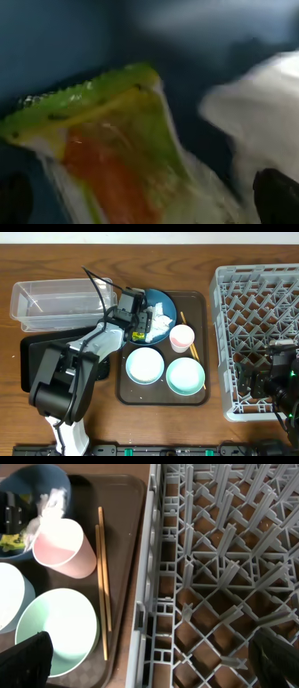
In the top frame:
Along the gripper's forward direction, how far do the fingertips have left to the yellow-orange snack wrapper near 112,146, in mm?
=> around 5mm
